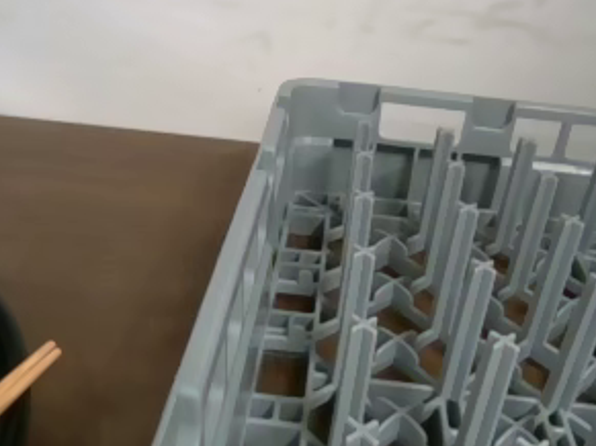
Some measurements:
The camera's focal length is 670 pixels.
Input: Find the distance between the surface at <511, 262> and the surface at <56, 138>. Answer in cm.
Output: 40.6 cm
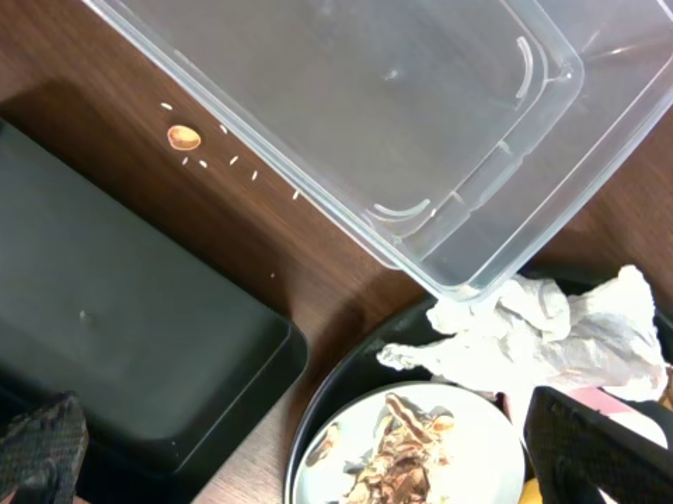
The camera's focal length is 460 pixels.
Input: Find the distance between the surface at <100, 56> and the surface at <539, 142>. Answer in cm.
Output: 29.2 cm
